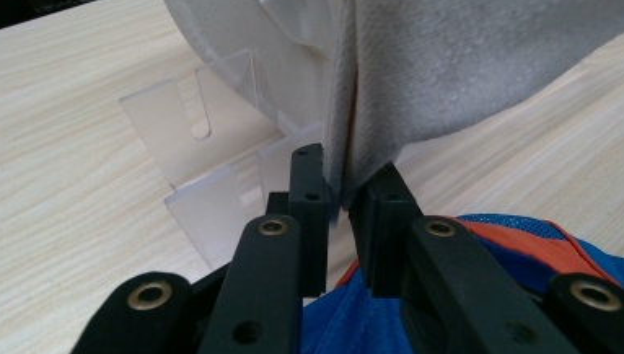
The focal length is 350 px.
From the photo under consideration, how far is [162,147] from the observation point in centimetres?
17.9

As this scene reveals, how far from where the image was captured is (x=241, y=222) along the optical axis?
138 mm

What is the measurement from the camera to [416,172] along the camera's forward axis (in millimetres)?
205

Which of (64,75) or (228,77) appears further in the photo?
(64,75)

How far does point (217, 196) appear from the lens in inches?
5.05

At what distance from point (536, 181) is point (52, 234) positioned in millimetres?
270

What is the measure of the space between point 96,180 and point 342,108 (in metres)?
0.189

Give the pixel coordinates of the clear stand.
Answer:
(206,144)

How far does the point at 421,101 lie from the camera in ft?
0.280

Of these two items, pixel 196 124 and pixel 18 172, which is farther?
pixel 18 172

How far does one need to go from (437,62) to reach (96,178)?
211 mm

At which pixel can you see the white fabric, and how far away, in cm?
(458, 54), 7.8 cm

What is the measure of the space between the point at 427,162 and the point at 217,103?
123 millimetres

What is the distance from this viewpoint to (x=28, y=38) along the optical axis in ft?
1.055

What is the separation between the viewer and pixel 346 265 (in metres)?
0.173

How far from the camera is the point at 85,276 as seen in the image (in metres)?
0.177

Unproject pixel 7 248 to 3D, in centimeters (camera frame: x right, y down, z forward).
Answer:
(-16.3, 3.8, 18.9)

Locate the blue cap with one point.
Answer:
[491, 250]

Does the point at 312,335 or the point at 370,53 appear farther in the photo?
the point at 312,335

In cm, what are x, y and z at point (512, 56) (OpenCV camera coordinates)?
(4.7, -2.8, 8.2)
